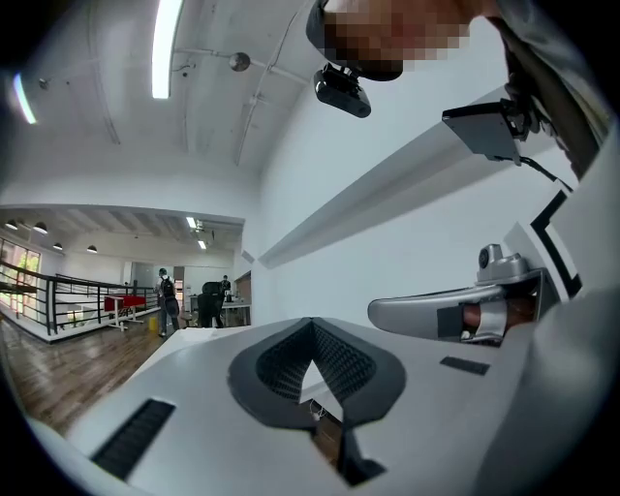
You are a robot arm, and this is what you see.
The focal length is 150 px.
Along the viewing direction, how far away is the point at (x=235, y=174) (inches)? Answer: The depth of the point at (x=235, y=174) is 85.6 inches.
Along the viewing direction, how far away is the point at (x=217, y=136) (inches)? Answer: The depth of the point at (x=217, y=136) is 67.5 inches.
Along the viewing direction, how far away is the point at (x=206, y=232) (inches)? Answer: The depth of the point at (x=206, y=232) is 156.6 inches.
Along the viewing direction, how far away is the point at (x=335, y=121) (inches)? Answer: The depth of the point at (x=335, y=121) is 27.6 inches.
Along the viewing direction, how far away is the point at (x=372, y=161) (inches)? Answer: The depth of the point at (x=372, y=161) is 19.7 inches.
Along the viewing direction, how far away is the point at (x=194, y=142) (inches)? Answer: The depth of the point at (x=194, y=142) is 63.1 inches.
